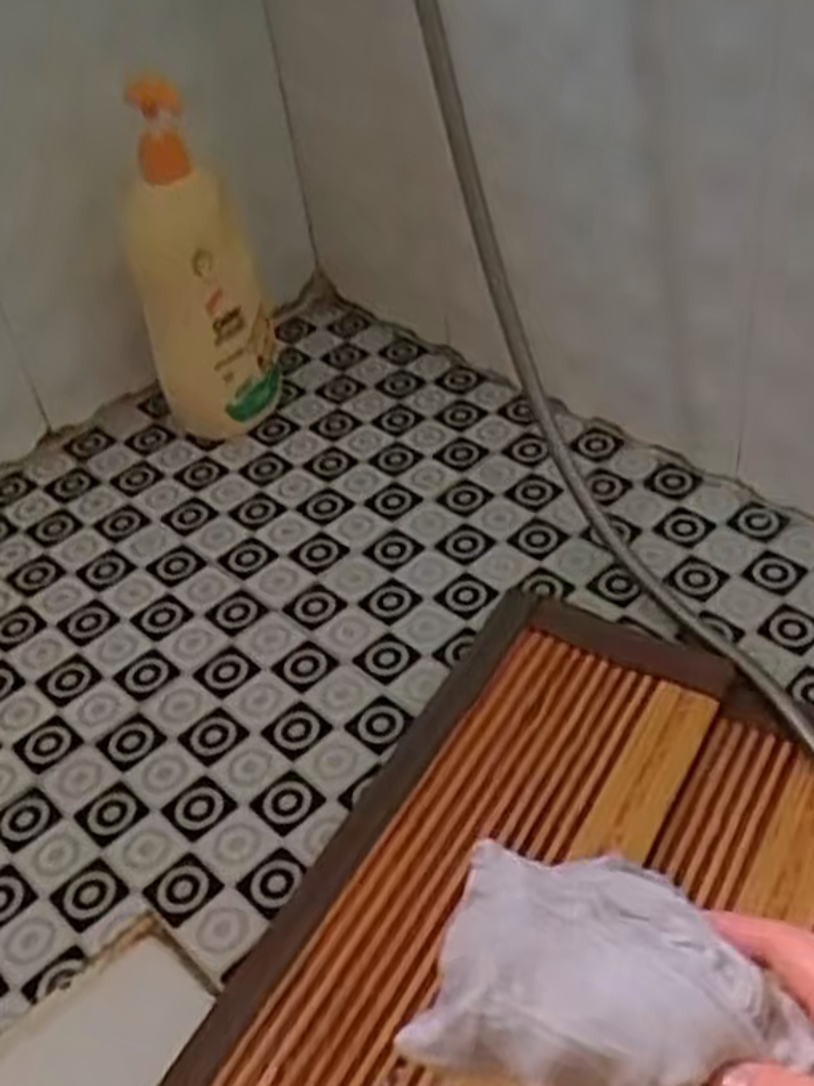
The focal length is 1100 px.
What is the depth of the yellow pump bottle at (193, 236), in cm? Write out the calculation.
Edges: (144, 74), (233, 437)
True size ≈ 30.1 cm
Size in the image = √((233 − 144)² + (437 − 74)²) = 374 px
Depth = focal length × true size / size in the image = 1100 × 30.1 / 374 = 88.5 cm
